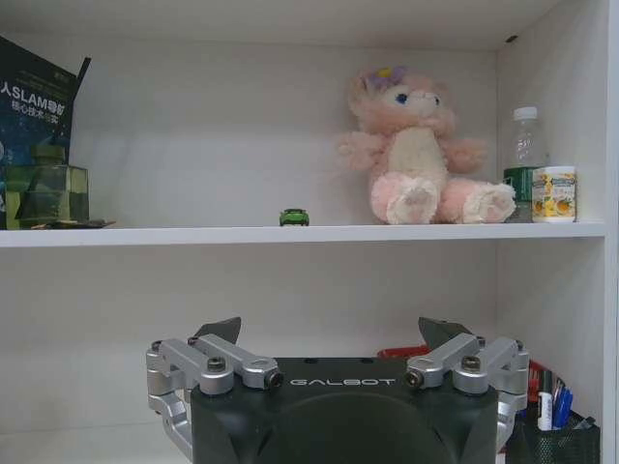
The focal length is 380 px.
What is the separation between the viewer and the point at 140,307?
0.66m

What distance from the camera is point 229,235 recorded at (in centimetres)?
43.5

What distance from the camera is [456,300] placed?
0.72m

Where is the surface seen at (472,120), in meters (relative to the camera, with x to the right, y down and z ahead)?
(0.304, -0.220, 0.711)

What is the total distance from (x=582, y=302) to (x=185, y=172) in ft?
2.12

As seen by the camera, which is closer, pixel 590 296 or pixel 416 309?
pixel 590 296

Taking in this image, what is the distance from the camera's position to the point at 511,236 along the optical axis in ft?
1.56

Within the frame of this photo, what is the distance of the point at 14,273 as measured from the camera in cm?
63.6

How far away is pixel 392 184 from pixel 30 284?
2.030 ft

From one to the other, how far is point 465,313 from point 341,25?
0.56 metres

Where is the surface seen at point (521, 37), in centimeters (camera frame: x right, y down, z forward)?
(36.2, -34.3, 64.5)

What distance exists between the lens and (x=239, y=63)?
66.2 cm

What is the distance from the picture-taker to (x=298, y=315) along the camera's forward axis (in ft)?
2.27

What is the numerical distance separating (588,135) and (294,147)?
17.35 inches

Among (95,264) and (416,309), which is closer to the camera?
(95,264)

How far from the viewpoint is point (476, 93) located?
0.71m

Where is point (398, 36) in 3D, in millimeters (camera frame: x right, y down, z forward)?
(151, -344, 645)

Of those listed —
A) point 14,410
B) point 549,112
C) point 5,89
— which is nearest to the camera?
point 5,89

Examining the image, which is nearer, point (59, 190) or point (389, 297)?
point (59, 190)

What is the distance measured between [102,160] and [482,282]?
2.378ft

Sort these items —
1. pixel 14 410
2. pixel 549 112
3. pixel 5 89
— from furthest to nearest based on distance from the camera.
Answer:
1. pixel 14 410
2. pixel 549 112
3. pixel 5 89

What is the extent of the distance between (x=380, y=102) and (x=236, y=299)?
41.4cm

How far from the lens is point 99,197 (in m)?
0.65
